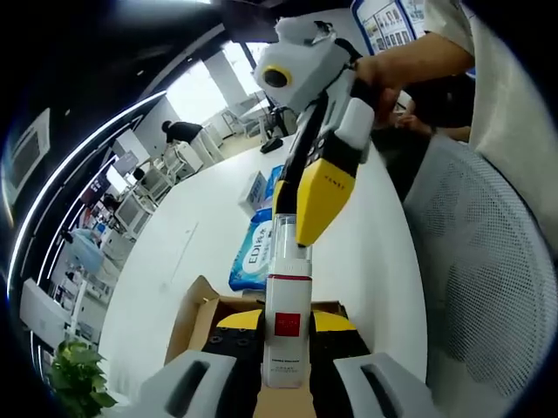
* **viewer distance to the white pump bottle located at (287, 296):** 10 cm.
* **viewer distance to the spot at (351, 122):** 9 cm.
* **viewer distance to the open cardboard shoe box located at (195, 311):** 31 cm.
* **viewer distance to the spot at (226, 180):** 68 cm.
* **viewer distance to the spot at (444, 212):** 19 cm.
